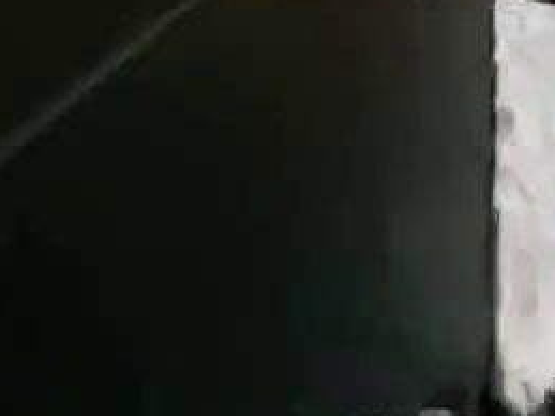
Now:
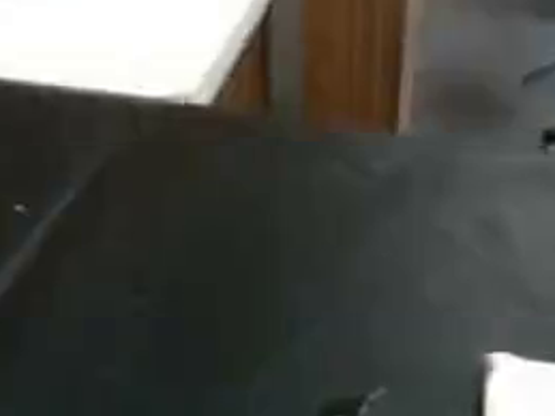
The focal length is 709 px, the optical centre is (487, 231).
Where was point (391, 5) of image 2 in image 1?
out of view
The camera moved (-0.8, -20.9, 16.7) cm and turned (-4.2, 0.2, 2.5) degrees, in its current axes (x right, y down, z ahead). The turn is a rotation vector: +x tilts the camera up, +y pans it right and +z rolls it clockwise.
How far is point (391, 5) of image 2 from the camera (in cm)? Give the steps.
Same point in image 1: out of view, so can't triangulate
Estimated depth ≈ 91.3 cm
